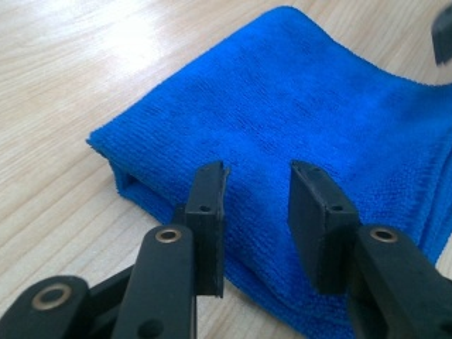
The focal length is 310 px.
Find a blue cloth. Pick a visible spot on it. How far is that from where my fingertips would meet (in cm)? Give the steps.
Where the fingertips would meet: pixel (252, 189), depth: about 11.4 cm
Blue cloth: pixel (278, 99), depth: about 15.9 cm
Ahead = object depth - fingertip depth = 15.9 - 11.4 = 4.5 cm
Right of the fingertips: about 1.8 cm
Down from the fingertips: about -4.4 cm
Straight-line distance = sqrt(ahead^2 + right^2 + down^2) = sqrt(4.5^2 + 1.8^2 + (-4.4)^2) = 6.5 cm
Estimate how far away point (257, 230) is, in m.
0.101
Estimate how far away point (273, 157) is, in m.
0.133
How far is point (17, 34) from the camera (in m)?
0.205
